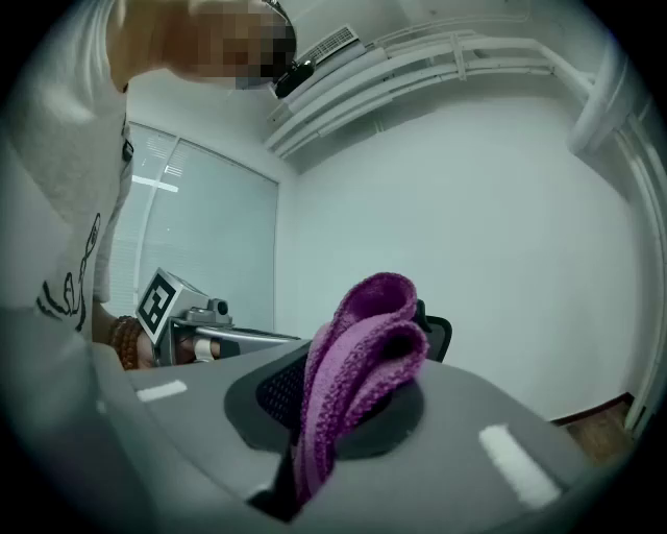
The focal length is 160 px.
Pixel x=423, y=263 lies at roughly 1027 millimetres from the camera.
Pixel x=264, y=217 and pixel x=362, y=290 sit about 1684 millimetres from each other.
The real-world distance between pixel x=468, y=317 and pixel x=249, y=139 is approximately 2593 millimetres.
